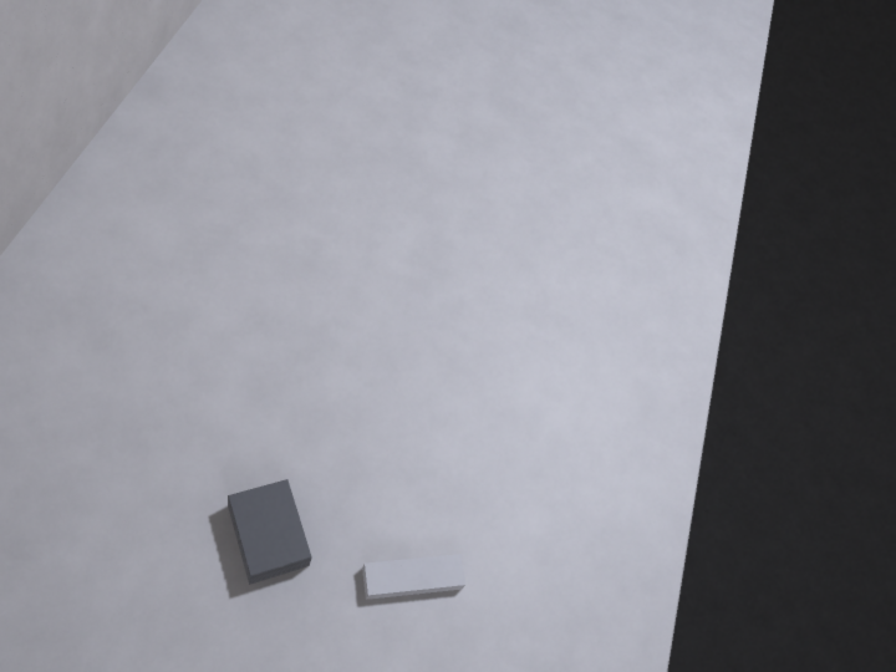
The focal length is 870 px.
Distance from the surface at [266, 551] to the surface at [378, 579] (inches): 4
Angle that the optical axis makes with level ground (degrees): 57
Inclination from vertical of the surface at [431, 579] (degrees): 90
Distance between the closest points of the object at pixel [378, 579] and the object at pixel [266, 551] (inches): 2
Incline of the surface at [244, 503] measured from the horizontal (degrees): 0
